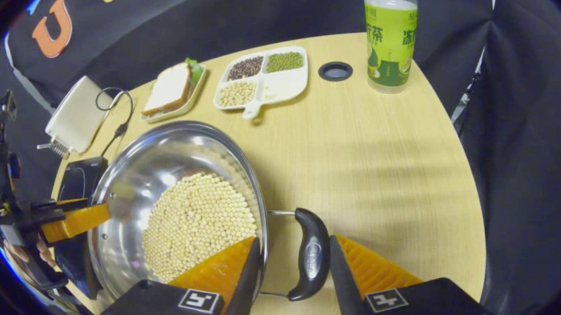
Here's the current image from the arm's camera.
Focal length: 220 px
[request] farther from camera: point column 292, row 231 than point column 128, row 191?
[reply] no
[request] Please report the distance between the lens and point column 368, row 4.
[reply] 16 centimeters
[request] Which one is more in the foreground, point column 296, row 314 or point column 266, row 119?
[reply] point column 296, row 314
